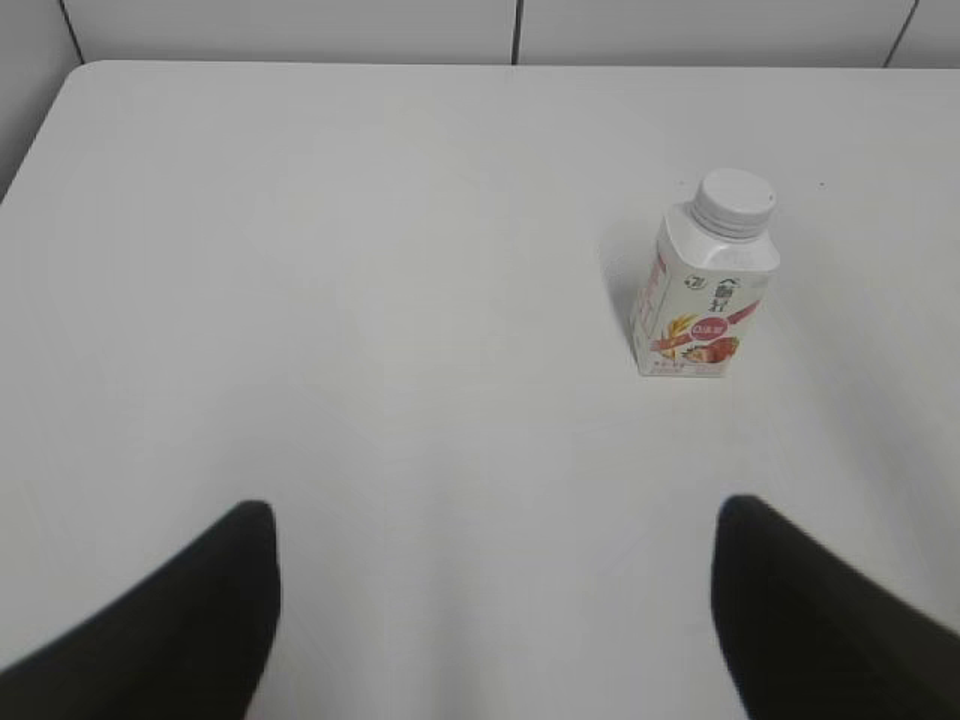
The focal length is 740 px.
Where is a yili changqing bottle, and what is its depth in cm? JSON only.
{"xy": [704, 293], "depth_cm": 40.4}
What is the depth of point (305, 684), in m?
0.31
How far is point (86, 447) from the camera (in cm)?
38.9
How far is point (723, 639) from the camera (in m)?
0.10
